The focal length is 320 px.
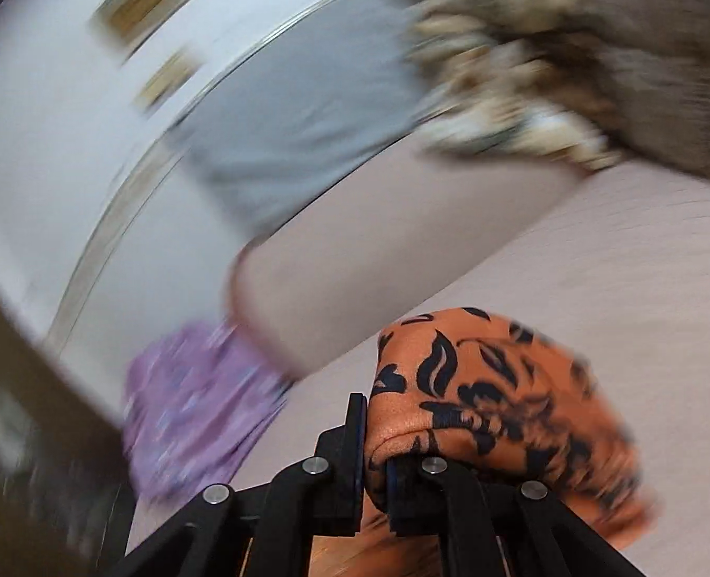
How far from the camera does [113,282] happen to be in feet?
2.546

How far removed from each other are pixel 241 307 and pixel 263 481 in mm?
312

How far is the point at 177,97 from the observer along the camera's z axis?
613 mm

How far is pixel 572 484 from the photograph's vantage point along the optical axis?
78 mm

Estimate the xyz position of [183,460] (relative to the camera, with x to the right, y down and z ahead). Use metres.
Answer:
(-0.303, 0.290, 0.444)

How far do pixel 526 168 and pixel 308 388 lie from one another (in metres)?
0.519

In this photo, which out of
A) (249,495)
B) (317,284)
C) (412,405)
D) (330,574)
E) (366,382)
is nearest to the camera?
(249,495)

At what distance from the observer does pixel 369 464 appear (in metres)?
0.076

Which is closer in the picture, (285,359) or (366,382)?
(366,382)

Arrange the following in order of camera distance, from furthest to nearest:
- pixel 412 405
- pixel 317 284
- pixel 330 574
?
pixel 317 284, pixel 330 574, pixel 412 405

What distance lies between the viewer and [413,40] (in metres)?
0.473

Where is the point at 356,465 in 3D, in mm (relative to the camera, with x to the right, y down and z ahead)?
(0, 44, 72)

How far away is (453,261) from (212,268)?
0.608 m

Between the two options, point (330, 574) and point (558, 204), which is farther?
point (558, 204)

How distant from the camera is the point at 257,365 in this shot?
550 mm

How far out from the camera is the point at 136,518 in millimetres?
499

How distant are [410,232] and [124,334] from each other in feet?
3.068

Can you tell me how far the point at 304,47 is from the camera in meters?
0.527

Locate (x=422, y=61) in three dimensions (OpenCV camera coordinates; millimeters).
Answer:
(115, -418, 471)

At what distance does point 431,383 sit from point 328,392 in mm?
405

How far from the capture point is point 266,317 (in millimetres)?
552

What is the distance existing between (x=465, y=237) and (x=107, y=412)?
134.2 cm
